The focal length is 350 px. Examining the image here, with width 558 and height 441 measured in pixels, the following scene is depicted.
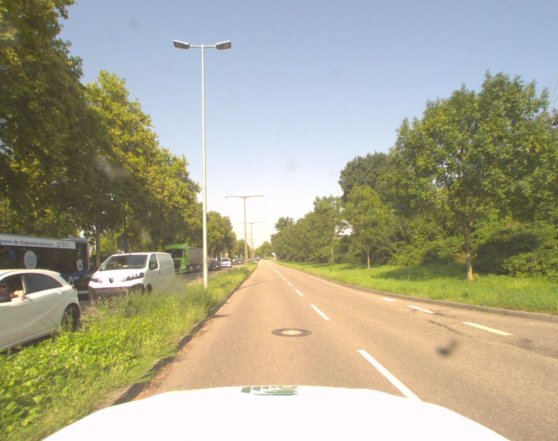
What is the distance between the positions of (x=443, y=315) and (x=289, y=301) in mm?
5633

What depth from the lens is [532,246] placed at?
54.2 feet

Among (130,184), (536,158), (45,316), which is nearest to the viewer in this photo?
(45,316)

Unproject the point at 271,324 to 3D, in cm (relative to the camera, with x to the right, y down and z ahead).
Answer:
(-20, 255, 839)

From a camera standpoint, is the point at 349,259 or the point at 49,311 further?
the point at 349,259

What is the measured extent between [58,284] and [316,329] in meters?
5.63

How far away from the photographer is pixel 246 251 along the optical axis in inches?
1849

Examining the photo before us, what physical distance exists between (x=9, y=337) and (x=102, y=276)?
6181 millimetres

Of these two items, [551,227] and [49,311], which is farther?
[551,227]

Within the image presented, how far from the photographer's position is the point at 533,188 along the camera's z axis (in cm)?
1270

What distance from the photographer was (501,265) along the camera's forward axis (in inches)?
625

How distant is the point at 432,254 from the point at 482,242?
3.17 meters

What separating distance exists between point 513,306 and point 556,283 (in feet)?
15.8

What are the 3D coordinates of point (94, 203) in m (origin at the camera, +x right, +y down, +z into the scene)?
(-13.76, -1.21, 25.36)

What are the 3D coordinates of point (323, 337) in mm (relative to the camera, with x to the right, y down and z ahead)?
(875, 2353, 6842)

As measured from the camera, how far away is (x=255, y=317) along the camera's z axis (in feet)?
30.8

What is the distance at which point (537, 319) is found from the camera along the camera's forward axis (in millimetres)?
8730

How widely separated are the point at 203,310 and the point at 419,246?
24438 mm

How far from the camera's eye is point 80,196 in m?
25.2

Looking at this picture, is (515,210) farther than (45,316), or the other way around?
(515,210)

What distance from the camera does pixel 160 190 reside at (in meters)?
28.1

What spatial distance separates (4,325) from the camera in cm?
505

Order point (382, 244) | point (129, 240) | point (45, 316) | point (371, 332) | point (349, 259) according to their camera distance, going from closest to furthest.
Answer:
point (45, 316) → point (371, 332) → point (382, 244) → point (129, 240) → point (349, 259)
